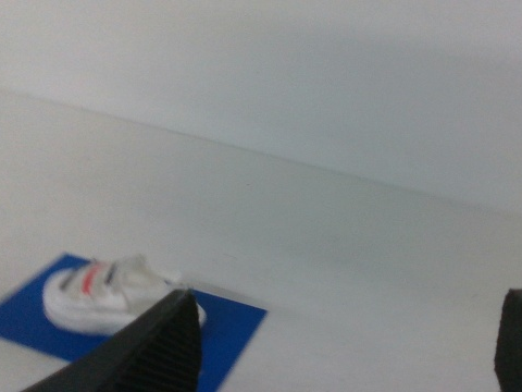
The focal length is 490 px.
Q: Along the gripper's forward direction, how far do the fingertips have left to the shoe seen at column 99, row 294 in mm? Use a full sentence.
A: Only counting the approach direction, the shoe seen at column 99, row 294 is forward of the fingertip plane by 204 millimetres.
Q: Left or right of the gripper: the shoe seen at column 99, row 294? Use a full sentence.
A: To line up with the shoe seen at column 99, row 294, the gripper must shift left.
